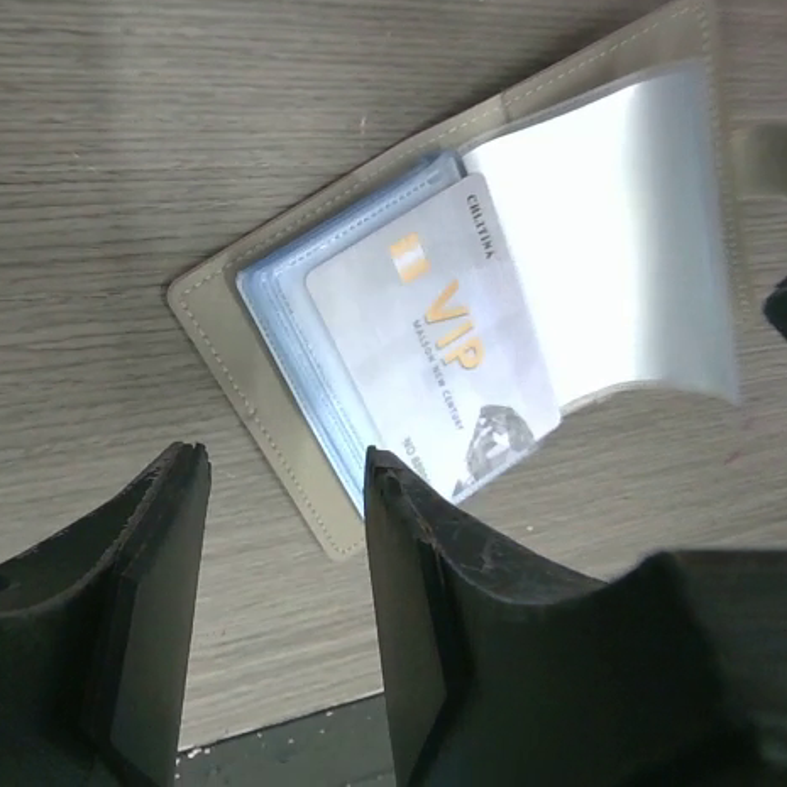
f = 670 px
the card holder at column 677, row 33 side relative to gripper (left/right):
right
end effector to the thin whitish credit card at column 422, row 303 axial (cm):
4
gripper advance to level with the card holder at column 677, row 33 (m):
0.12
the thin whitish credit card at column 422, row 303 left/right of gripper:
right
